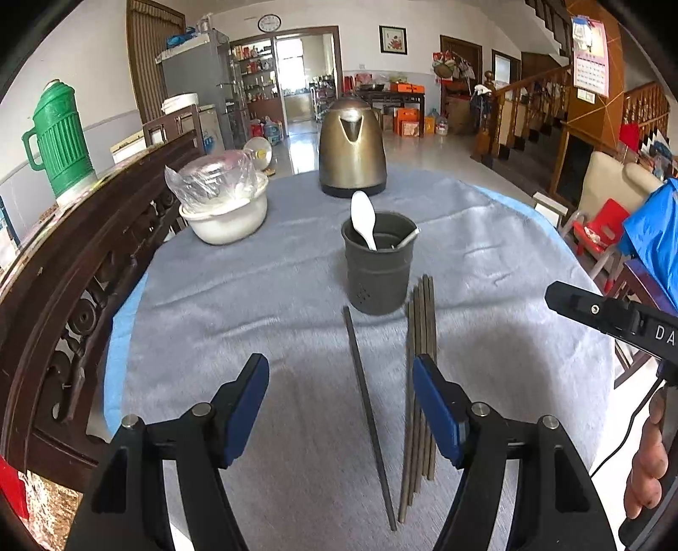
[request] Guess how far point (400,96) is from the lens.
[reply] 311.9 cm
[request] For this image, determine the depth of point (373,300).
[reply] 29.7 cm
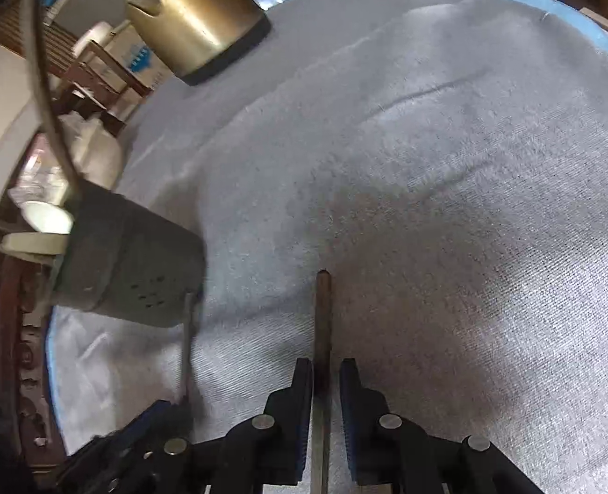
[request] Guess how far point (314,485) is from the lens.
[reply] 11.8 cm
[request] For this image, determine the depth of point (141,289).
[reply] 16.2 cm
